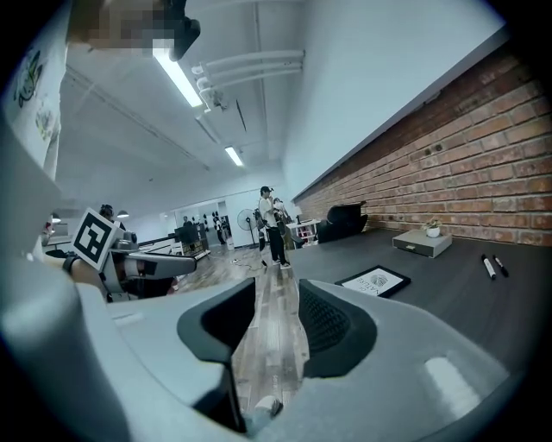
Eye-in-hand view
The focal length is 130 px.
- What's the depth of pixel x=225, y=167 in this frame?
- 4307 millimetres
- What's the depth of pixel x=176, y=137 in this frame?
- 2259 millimetres
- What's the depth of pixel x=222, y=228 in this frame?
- 4394 millimetres
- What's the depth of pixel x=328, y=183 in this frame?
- 1738 millimetres
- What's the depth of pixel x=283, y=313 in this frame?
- 1211 millimetres
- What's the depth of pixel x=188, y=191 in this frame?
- 3997 millimetres
